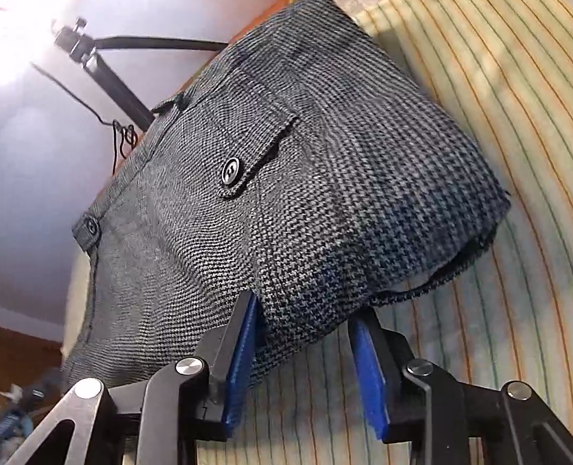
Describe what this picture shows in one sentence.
A gripper with blue fingers is at a folded dark grey-blue garment lying on a striped cloth.
Check which of the sheet at (572,255) and point (286,398) is farther from the camera.
point (286,398)
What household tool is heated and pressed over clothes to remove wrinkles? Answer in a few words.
A clothes iron
Guess how far point (351,199) is from the lens.
10.6 cm
Identify the one closer to the camera: point (244,63) or the spot at (297,199).
the spot at (297,199)
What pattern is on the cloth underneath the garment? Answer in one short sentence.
It has thin stripes.
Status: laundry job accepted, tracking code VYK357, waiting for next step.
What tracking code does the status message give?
VYK357
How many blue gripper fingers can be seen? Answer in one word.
Two
